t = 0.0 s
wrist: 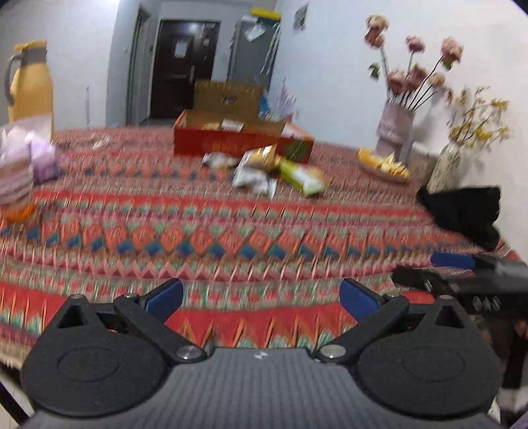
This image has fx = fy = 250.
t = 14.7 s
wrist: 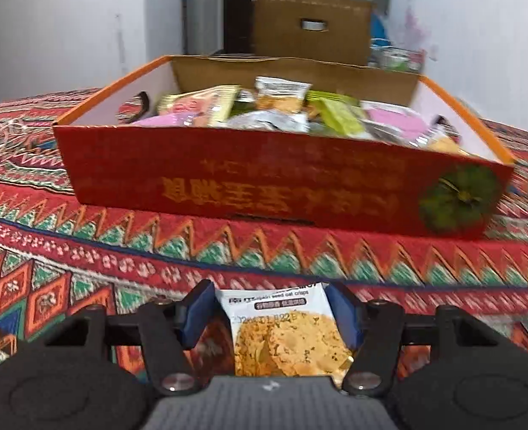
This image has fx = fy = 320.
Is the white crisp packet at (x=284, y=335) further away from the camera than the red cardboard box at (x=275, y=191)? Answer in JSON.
{"answer": false}
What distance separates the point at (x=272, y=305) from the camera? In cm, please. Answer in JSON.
{"answer_cm": 13.9}
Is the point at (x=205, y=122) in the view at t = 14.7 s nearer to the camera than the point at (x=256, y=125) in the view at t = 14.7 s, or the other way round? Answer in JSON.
{"answer": "point at (x=256, y=125) in the view at t = 14.7 s"}
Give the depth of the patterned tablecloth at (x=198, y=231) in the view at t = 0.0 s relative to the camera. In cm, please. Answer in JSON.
{"answer_cm": 29.7}
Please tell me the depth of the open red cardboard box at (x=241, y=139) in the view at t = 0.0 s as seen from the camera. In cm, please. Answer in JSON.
{"answer_cm": 52.9}
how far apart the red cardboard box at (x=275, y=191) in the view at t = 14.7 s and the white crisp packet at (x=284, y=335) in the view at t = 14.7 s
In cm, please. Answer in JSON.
{"answer_cm": 9.9}
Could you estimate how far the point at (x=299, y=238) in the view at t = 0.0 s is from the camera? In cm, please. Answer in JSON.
{"answer_cm": 32.2}
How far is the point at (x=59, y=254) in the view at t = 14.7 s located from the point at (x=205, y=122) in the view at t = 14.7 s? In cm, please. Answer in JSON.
{"answer_cm": 16.1}
